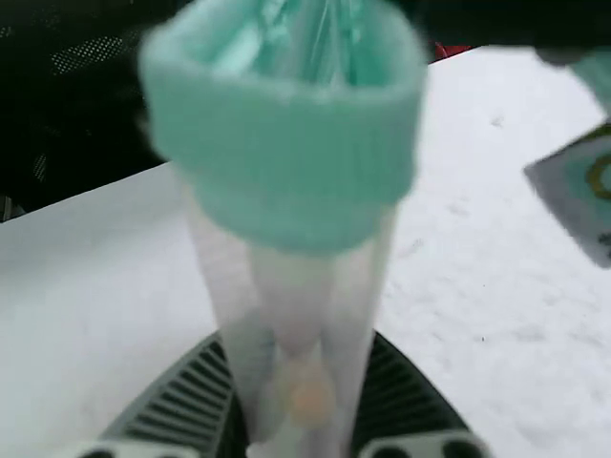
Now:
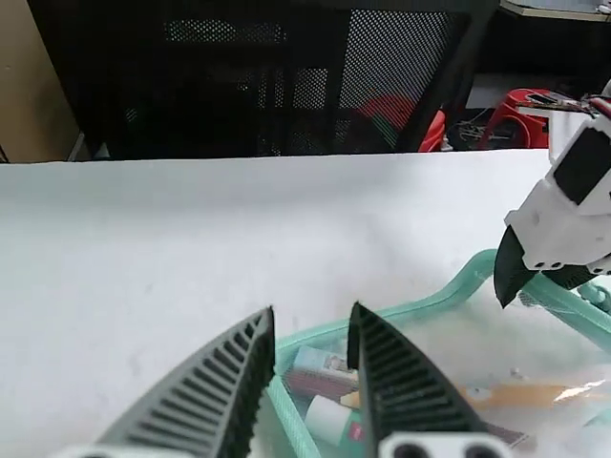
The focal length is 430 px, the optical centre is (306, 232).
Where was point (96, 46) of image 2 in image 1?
out of view
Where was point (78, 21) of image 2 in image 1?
out of view
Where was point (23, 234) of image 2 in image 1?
out of view
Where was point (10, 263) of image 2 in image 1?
out of view
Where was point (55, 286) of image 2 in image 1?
out of view
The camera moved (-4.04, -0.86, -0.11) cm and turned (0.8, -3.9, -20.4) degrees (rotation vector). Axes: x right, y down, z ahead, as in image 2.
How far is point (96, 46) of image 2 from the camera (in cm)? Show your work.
In image 1: out of view, so can't triangulate
Estimated depth ≈ 57.7 cm
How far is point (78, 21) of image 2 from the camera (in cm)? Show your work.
In image 1: out of view, so can't triangulate
Estimated depth ≈ 54.6 cm
